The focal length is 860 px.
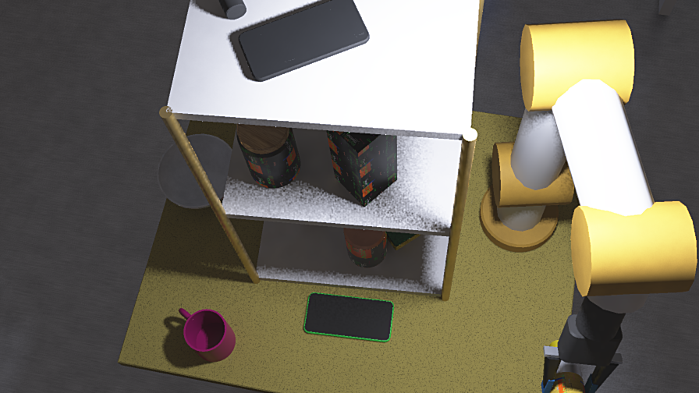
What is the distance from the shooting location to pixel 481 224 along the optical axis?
5.259 feet

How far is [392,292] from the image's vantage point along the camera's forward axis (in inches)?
61.95

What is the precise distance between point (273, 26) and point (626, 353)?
1.521 metres

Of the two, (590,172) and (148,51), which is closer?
(590,172)

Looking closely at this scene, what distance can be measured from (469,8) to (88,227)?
1.655 m

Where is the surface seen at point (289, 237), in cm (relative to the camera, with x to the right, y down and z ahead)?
(-11.2, 7.7, 161.1)

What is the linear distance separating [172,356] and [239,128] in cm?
55.2

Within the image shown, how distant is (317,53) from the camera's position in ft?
3.298

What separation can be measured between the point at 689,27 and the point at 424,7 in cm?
177.5

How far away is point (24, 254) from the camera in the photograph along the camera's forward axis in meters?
2.379

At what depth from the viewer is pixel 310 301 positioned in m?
1.569

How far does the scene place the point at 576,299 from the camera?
2238mm

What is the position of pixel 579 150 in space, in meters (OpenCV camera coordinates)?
(0.275, -0.055, 1.028)

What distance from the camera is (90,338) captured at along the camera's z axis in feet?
7.464

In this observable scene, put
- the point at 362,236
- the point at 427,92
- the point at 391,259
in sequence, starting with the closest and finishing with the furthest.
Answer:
the point at 427,92
the point at 362,236
the point at 391,259

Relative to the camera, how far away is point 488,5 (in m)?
2.602

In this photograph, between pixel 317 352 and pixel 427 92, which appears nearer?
pixel 427 92
